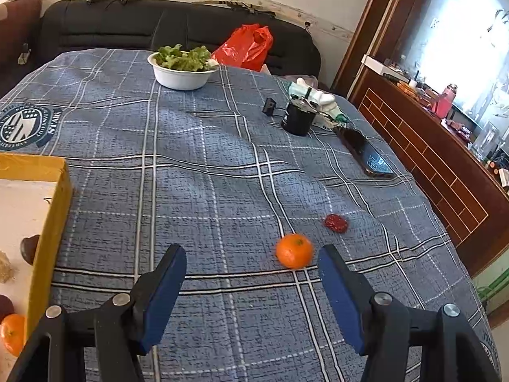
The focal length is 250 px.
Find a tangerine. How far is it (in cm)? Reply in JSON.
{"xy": [293, 250], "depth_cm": 23.6}
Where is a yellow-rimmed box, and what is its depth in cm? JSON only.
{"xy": [54, 218], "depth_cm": 17.3}
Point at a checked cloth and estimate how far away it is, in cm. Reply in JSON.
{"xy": [213, 161], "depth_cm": 33.7}
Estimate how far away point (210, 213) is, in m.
0.272
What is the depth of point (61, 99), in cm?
33.8
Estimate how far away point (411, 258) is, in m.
0.293
